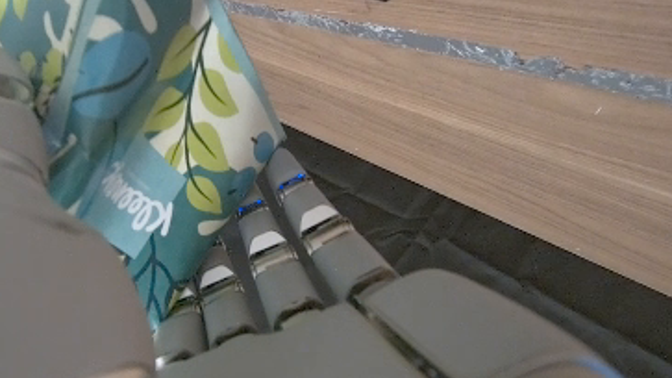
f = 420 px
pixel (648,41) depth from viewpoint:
266 millimeters
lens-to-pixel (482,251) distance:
543 millimeters
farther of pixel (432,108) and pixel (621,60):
pixel (432,108)
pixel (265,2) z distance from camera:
437 millimeters
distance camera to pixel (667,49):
264 millimeters
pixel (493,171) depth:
463 millimeters
